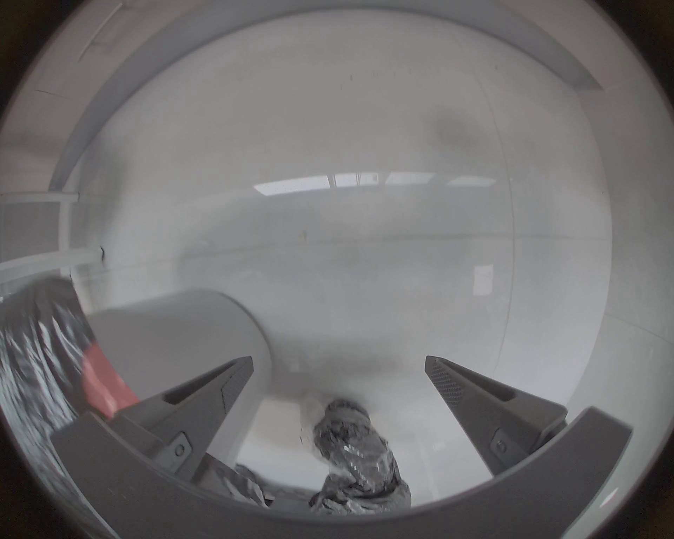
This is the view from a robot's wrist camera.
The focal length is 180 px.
How far into the scene is the surface at <428, 323>, counting from the camera? Report lengths in cm. Number only. -> 19.4
So how far away from us is the surface at <203, 236> in this picture? Report lengths in cm. Number only. -> 19.5
Estimate the distance from the camera to the surface at <249, 124>. Report lengths in cm. Number only. -> 17.2
The surface at <249, 124> to the surface at <424, 349>, how far? Report lengths in cm. Number only. -> 35.1
Quick check: how far is the surface at <218, 304> from the surface at <349, 280>? Report lengths in cm. Number only. -> 16.9
What is the distance between the camera and the surface at <424, 349>? Report lengths in cm. Number only. -> 19.9
Give me the depth of the surface at <218, 304>. Report lengths in cm. Number only. -> 20.6
Could you estimate how far the surface at <379, 360> is from the camera? Report lengths in cm. Number only. -> 20.6
